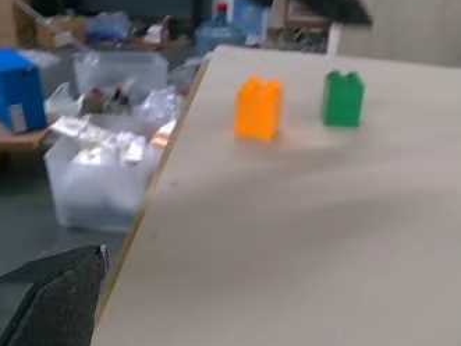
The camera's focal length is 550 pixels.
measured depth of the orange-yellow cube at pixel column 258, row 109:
439 mm.
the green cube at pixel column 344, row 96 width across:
34 mm.
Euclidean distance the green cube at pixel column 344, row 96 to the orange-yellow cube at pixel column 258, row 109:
88 mm.
